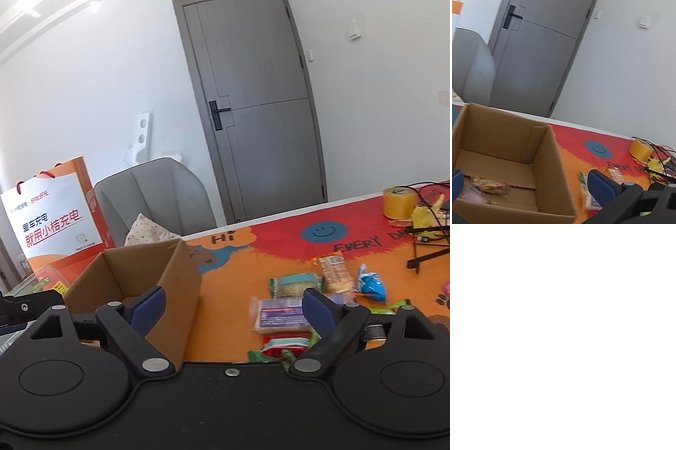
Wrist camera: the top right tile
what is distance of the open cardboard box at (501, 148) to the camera 0.36 m.
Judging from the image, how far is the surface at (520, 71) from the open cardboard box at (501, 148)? 1.71 m.
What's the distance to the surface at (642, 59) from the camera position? 1.26 m.
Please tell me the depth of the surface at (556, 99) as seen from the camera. 2.26 m.
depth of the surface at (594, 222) 0.07 m.
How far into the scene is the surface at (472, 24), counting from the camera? 1.58 m.
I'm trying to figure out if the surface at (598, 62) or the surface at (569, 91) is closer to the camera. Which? The surface at (598, 62).
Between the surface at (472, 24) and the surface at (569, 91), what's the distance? 1.14 m.
